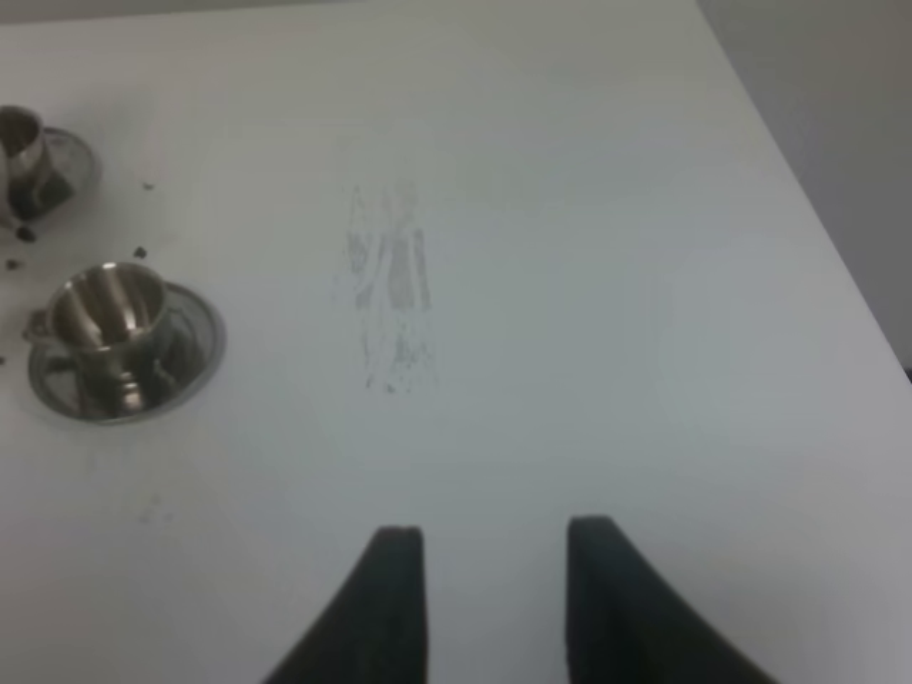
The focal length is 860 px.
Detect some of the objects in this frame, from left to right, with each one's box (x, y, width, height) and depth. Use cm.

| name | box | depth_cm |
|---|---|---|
| metal saucer | [13, 127, 87, 97] | 55.2 |
| metal cup | [26, 262, 148, 131] | 44.8 |
| metal saucer | [28, 284, 197, 141] | 45.5 |

